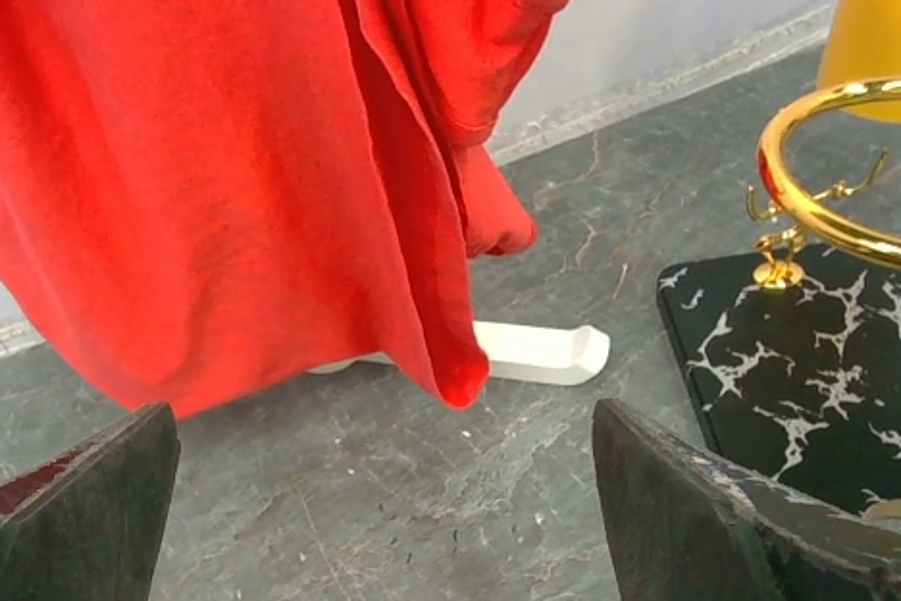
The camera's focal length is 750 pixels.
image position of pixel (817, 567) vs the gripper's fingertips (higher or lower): Lower
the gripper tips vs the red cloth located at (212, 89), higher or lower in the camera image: Lower
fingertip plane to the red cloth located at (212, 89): 0.171 m
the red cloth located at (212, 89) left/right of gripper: Left
